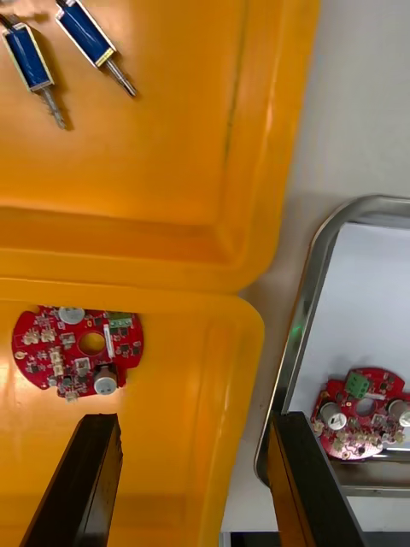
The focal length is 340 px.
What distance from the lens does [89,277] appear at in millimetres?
170

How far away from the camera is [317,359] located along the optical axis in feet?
0.90

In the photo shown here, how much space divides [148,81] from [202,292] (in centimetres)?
12.9

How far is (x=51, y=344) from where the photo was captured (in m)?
0.24

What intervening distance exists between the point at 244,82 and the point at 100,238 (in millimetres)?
123

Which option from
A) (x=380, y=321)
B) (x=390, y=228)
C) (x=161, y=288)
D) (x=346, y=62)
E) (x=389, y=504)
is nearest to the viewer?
(x=161, y=288)

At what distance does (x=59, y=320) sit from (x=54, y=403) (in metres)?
0.09

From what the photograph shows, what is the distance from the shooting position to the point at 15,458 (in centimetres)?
28.8

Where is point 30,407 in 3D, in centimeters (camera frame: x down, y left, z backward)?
(11.6, 13.6, -27.1)

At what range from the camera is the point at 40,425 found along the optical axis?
277mm

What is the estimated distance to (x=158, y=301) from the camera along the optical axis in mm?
176

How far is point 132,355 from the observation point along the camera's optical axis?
0.845 ft

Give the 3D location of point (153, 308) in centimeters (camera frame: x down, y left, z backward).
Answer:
(2.3, 2.3, -17.7)

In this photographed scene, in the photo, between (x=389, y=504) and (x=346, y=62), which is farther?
(x=389, y=504)

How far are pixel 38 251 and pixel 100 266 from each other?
0.099ft

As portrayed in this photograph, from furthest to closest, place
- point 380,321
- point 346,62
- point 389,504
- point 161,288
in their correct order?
point 389,504
point 380,321
point 346,62
point 161,288

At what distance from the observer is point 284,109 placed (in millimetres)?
148

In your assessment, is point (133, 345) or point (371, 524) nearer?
point (133, 345)

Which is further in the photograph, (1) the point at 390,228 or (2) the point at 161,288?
(1) the point at 390,228

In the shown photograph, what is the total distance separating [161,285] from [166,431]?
179 millimetres

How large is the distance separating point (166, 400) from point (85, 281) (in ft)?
0.51

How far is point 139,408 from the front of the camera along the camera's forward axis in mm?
280

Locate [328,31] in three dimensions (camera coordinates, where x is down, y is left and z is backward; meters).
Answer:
(-0.140, -0.079, -0.198)
